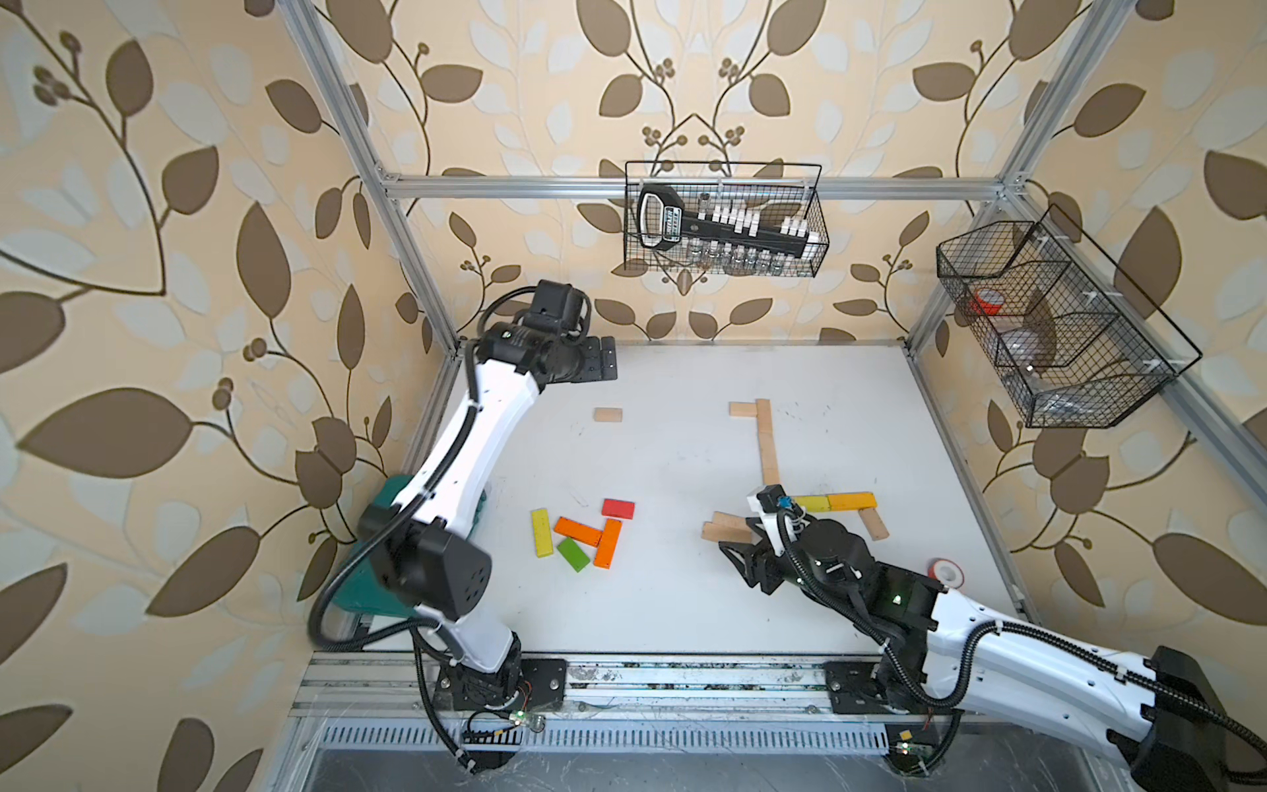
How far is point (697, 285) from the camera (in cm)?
113.4
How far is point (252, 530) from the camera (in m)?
0.668
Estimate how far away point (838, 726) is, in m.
0.719
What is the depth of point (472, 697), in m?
0.690
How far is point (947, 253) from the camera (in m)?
0.868
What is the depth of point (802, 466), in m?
1.007
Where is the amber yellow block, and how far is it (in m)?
(843, 501), 0.937 m
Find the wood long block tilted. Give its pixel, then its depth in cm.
(765, 424), 107.2 cm
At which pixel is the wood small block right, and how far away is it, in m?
(738, 410), 1.089 m
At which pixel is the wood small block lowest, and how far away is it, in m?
(872, 519), 0.925 m
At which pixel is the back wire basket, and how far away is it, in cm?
(800, 200), 93.4 cm
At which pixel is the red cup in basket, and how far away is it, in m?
(988, 301), 0.822 m
